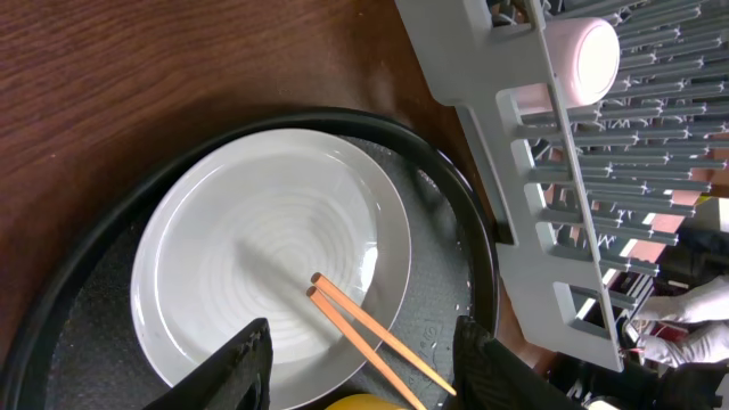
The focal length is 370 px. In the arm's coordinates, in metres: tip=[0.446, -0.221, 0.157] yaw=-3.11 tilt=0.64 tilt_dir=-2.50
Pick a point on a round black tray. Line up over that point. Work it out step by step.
Round black tray: pixel (54, 375)
Going straight down, the gripper lands at: (229, 235)
Error right in the picture ≈ -0.090 m
Error up in the picture ≈ -0.068 m
Picture right, in the arm's axes = (cos(yaw), sin(yaw)) = (cos(-3.11), sin(-3.11)) = (-1.000, -0.032)
Picture up, in the arm's axes = (-sin(yaw), cos(yaw)) = (0.032, -1.000)
Move = error right · picture right + error up · picture up = -0.090 · (-1.000, -0.032) + (-0.068) · (0.032, -1.000) = (0.088, 0.071) m
Goal = tip + move = (0.446, -0.221) + (0.088, 0.071) = (0.534, -0.150) m
Distance to move = √(0.088² + 0.071²) = 0.113 m
Already lined up (within 0.02 m)? 0.113 ≥ 0.02, so no
